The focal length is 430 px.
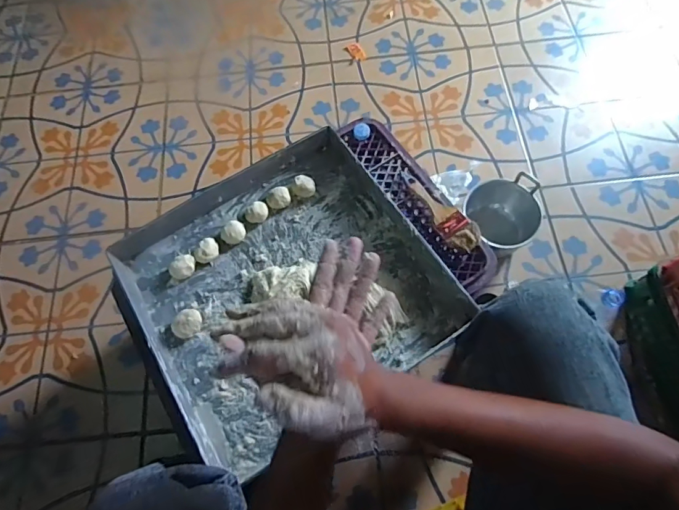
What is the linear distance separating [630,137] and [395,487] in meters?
1.094

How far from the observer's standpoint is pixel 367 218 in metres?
0.785

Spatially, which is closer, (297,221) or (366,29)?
(297,221)

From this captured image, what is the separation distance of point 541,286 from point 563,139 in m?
0.880

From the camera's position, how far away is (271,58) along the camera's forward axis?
1295 millimetres

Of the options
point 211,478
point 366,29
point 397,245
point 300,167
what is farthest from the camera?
point 366,29

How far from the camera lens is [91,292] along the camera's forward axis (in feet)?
3.500

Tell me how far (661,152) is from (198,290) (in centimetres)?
122.9

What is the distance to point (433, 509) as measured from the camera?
2.782 ft

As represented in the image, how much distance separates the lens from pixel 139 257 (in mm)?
770

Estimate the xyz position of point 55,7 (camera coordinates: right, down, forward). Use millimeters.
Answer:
(-990, -862, 1495)

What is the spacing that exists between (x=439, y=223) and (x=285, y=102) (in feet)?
2.362

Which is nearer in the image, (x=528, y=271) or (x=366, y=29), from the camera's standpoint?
(x=528, y=271)

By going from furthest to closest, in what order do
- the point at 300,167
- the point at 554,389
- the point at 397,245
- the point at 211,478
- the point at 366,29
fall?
the point at 366,29, the point at 300,167, the point at 397,245, the point at 211,478, the point at 554,389

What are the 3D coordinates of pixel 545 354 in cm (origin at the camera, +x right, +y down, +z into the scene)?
(20.8, 10.1, 43.3)

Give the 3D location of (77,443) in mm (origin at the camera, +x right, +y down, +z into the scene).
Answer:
(-580, 417, 944)

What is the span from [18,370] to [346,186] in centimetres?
89.4

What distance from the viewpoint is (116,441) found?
3.093ft

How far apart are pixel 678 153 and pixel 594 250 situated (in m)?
0.392

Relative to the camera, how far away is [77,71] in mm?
1346

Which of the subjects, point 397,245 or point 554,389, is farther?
point 397,245

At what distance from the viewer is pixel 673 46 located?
1311 mm

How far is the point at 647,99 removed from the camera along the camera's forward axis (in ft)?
3.970
